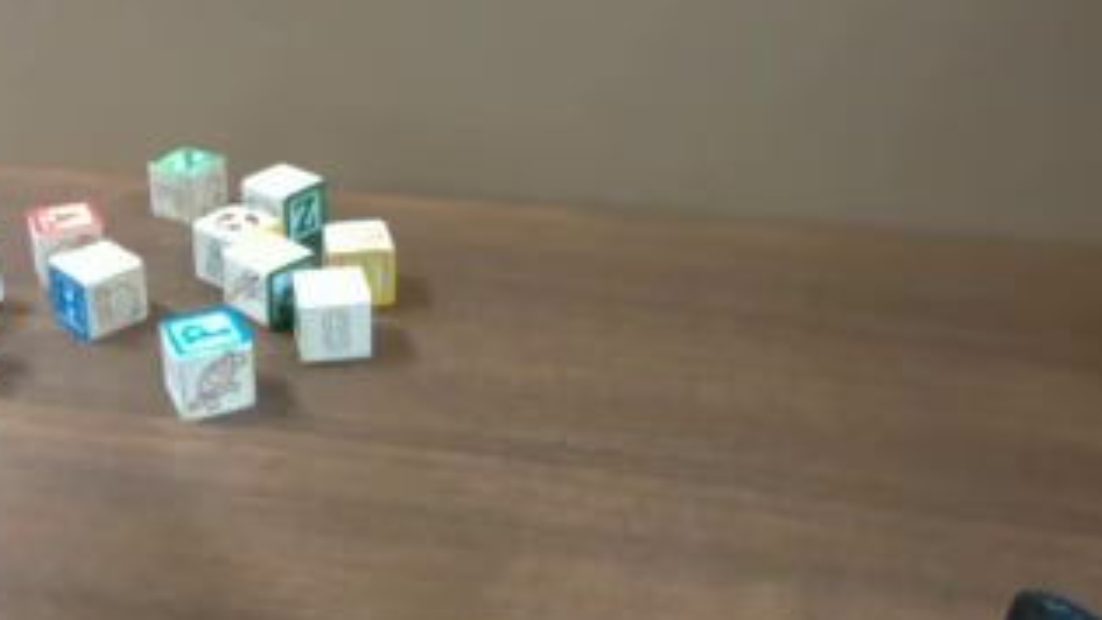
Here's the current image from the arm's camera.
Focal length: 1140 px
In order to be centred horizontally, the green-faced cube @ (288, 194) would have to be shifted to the right.
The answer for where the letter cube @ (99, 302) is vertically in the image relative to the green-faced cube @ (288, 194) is down.
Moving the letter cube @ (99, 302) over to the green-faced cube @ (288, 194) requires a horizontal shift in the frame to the right.
